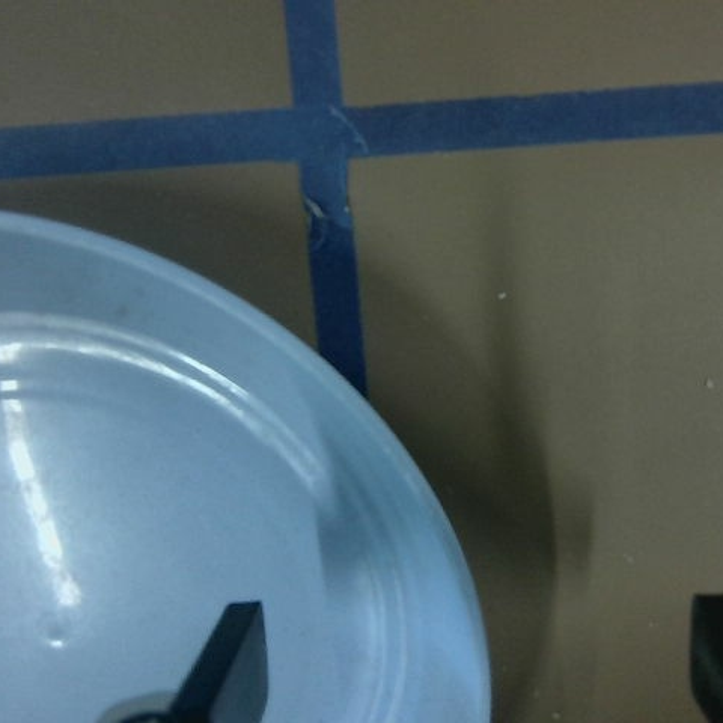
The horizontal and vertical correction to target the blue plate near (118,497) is 3.2 inches left and 1.1 inches up.
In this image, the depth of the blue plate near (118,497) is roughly 6.1 inches.
